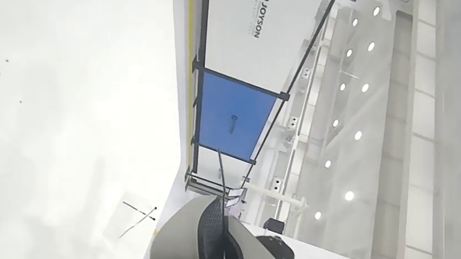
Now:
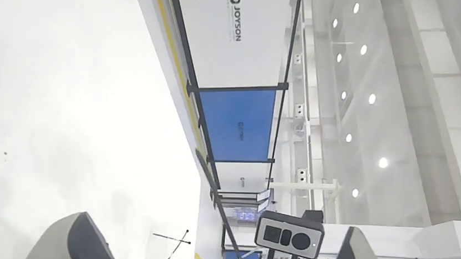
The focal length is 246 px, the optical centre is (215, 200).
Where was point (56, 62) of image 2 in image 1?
[84, 27]
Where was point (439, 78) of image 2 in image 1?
[416, 137]
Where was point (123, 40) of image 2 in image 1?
[148, 18]
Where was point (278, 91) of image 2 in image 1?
[279, 100]
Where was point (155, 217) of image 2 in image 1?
[129, 187]
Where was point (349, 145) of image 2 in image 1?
[326, 171]
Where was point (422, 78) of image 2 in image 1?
[403, 132]
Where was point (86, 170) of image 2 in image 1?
[81, 129]
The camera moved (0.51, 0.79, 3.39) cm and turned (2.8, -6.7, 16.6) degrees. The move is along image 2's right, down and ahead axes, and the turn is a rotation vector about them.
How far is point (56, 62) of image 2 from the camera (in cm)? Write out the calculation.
Match in image 1: (84, 27)
Lens distortion: small
With the camera's turn undone = (84, 27) rotated by (-2.8, 6.7, -16.6) degrees = (84, 90)
Shift in x = 84 - 56 = 28 px
Pixels from centre = 84 - 215 = -131 px
Depth = (focal length * move right - pixels from centre * move ahead) / shift = (246 * 0.51 - (-131) * 3.39) / 28 = (125.46 - (-444.09)) / 28 = 569.55 / 28 = 20.3 cm
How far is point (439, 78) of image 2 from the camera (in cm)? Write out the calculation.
Match in image 1: (416, 137)
Lens distortion: small
With the camera's turn undone = (416, 137) rotated by (-2.8, 6.7, -16.6) degrees = (436, 80)
Shift in x = 436 - 439 = -3 px, too small to triangulate
Depth by eye: about 278.5 cm
